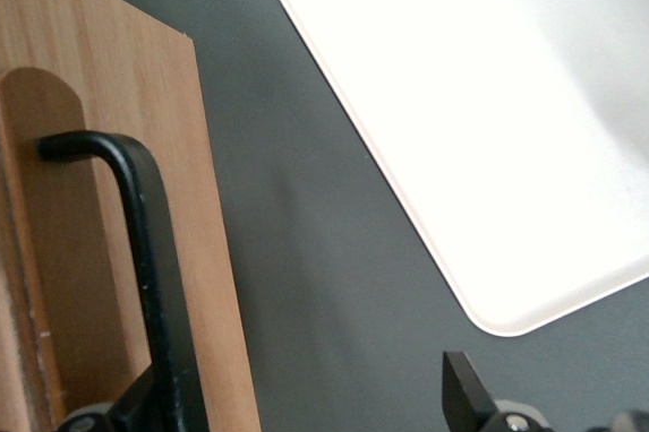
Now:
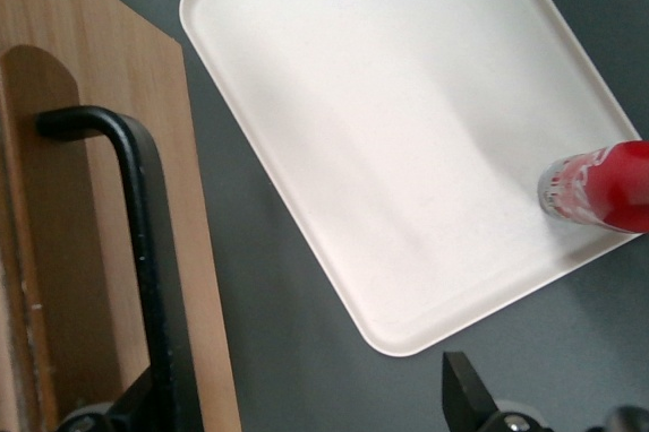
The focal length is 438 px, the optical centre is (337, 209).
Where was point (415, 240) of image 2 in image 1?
[524, 216]
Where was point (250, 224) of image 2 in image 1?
[345, 199]
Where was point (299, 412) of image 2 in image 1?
[394, 390]
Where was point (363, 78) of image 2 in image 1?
[470, 42]
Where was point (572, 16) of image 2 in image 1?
out of view
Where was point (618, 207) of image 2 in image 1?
out of view
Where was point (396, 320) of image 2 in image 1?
[501, 299]
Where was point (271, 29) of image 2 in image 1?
out of view
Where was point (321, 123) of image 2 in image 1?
[423, 92]
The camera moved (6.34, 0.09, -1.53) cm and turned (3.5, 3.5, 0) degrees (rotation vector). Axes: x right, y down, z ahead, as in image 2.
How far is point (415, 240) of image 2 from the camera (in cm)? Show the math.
Same point in image 1: (524, 216)
Lens distortion: small
Corrected for the turn = (524, 216) rotated by (-3.5, -3.5, 0) degrees = (494, 242)
Parallax in x = 494 - 415 = 79 px
Pixels from centre = 494 - 337 = 157 px
Depth = (focal length * move right - pixels from centre * move ahead) / parallax = (438 * 6.34 - 157 * (-1.53)) / 79 = (2776.92 - (-240.21)) / 79 = 3017.13 / 79 = 38.2 cm
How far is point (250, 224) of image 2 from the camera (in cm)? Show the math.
Same point in image 1: (345, 199)
Lens distortion: small
Corrected for the turn = (345, 199) rotated by (-3.5, -3.5, 0) degrees = (318, 226)
Parallax in x = 318 - 250 = 68 px
Pixels from centre = 318 - 337 = -19 px
Depth = (focal length * move right - pixels from centre * move ahead) / parallax = (438 * 6.34 - (-19) * (-1.53)) / 68 = (2776.92 - 29.07) / 68 = 2747.85 / 68 = 40.4 cm
